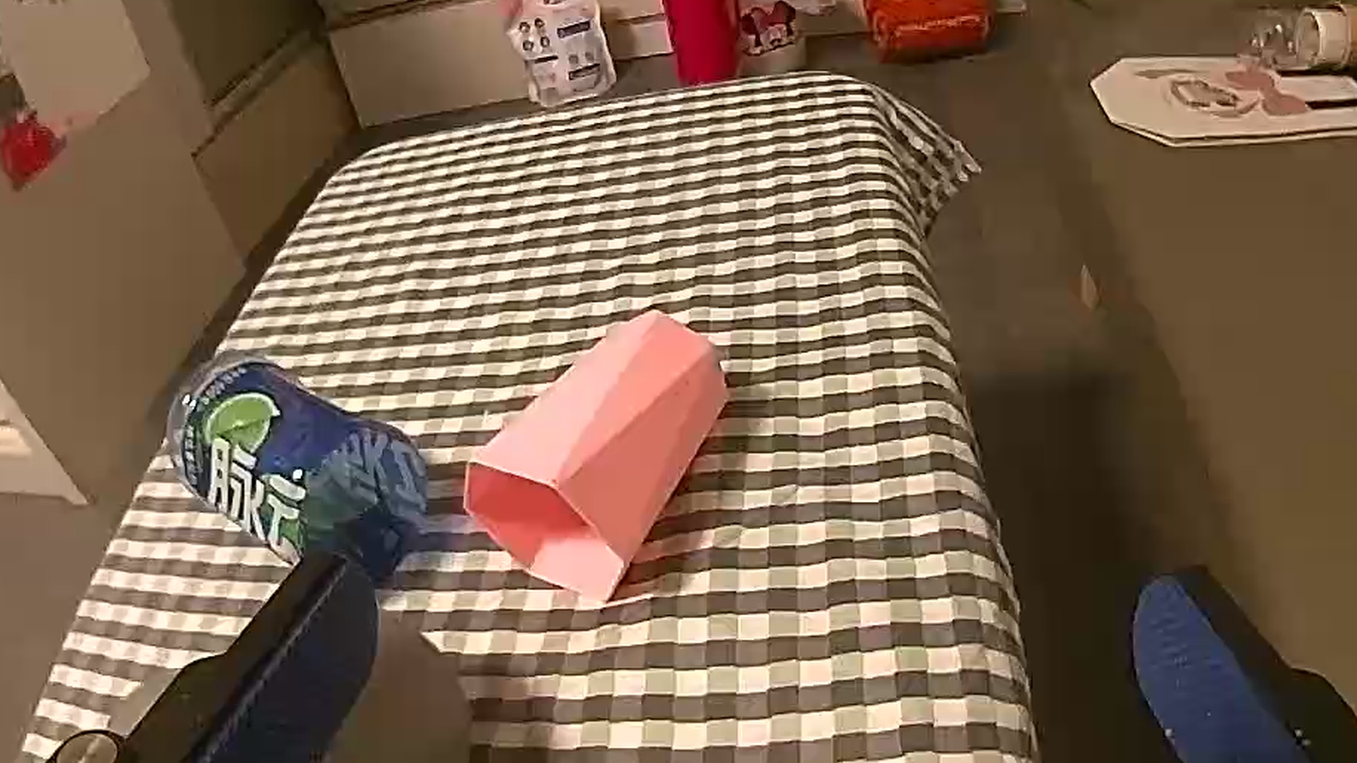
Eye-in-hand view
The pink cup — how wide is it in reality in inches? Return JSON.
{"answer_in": 2.3}
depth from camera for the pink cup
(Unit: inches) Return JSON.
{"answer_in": 11.0}
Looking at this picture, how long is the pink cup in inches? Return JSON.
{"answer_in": 4.3}
